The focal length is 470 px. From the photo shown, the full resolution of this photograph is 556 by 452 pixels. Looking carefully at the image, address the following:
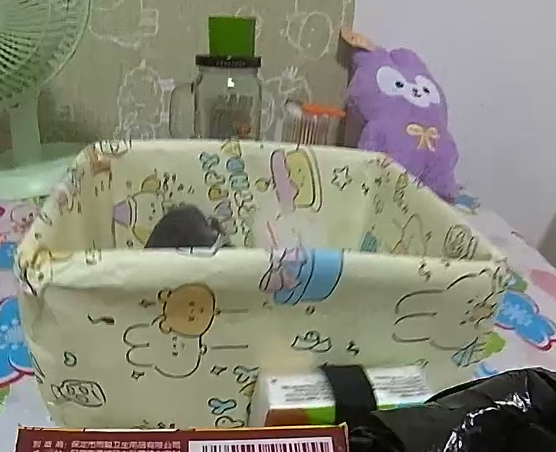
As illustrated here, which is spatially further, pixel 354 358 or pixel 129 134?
pixel 129 134

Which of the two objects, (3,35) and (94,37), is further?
(94,37)

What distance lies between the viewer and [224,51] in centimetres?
49.8

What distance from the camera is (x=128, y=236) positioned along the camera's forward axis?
0.980 feet

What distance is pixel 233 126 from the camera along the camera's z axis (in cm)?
51.5

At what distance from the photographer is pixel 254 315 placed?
6.54 inches

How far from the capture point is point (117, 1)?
566mm

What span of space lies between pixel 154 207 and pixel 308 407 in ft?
0.590

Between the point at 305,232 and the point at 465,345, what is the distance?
0.148 meters

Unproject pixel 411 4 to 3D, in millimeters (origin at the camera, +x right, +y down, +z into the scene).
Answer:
(209, -340, 634)

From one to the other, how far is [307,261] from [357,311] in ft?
0.101

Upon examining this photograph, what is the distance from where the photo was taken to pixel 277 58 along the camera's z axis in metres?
0.640

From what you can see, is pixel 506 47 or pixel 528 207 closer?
pixel 506 47

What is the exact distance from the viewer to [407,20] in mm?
642

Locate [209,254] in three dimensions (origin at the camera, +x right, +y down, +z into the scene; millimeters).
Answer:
(-22, 9, 153)

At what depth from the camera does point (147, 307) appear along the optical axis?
0.506 feet

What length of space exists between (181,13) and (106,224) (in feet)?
1.406
